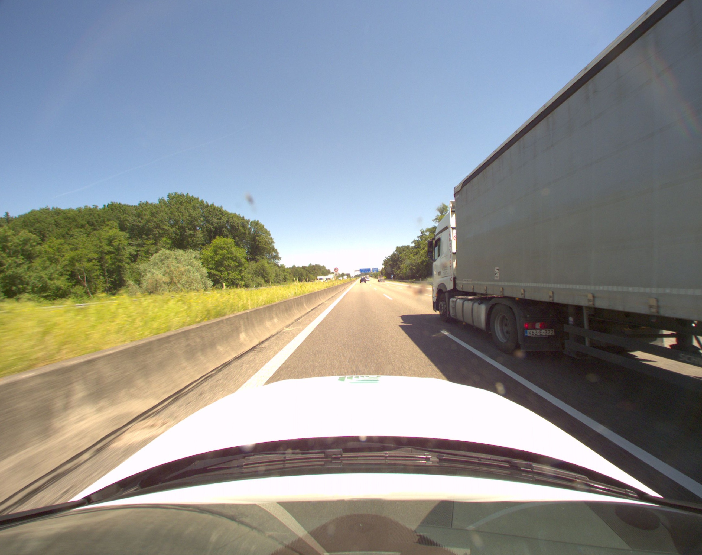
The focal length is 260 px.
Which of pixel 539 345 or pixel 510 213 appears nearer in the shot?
pixel 539 345

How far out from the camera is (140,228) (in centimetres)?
6685

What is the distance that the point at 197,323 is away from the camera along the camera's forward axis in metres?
4.96

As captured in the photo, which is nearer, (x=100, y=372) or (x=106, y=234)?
(x=100, y=372)

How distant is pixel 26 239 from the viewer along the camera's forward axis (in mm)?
28021

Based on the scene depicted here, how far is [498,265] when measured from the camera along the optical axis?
17.5 ft

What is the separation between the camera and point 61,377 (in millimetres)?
2298

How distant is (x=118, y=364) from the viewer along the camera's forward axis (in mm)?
2818

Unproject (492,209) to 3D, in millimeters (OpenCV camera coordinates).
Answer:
(2876, -1382, 5517)

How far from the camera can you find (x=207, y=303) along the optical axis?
6.46 m

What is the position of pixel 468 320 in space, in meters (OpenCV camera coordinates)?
(2.95, 1.15, 6.89)

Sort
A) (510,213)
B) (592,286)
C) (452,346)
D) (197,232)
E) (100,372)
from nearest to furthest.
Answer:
(100,372)
(592,286)
(510,213)
(452,346)
(197,232)

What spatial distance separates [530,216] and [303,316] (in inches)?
349

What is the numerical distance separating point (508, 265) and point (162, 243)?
8648cm

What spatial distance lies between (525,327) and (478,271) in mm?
1906

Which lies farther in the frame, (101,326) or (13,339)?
(101,326)

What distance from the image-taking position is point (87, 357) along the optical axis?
99.9 inches

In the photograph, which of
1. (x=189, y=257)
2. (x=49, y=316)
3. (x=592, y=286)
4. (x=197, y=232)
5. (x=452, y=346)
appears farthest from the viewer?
(x=197, y=232)

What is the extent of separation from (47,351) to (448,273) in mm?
8388

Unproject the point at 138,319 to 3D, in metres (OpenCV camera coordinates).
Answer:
(-3.47, 0.69, 4.19)

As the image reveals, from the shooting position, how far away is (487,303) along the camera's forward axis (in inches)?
239

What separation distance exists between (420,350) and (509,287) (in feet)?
6.86

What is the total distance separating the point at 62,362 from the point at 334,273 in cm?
4385
